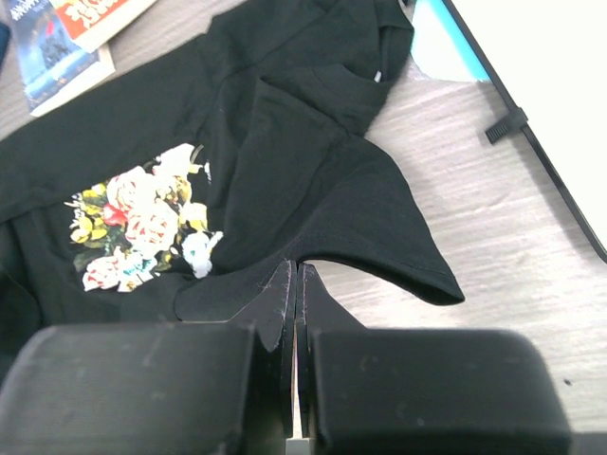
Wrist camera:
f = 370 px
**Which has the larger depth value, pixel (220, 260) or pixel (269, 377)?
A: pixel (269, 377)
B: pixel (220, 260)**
B

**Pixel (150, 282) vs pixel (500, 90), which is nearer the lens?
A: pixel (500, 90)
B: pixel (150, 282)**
A

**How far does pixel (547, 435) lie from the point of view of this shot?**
0.029 m

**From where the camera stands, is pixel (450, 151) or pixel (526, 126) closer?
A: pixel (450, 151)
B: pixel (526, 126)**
B

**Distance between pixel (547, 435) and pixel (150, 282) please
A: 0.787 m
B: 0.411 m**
B

